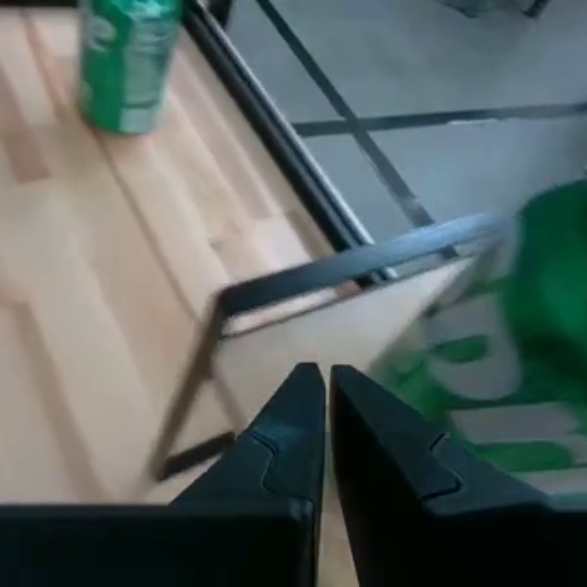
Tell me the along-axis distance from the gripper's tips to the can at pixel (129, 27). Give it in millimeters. about 307 mm
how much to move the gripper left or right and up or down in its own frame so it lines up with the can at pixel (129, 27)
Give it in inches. left by 5 in and up by 4 in
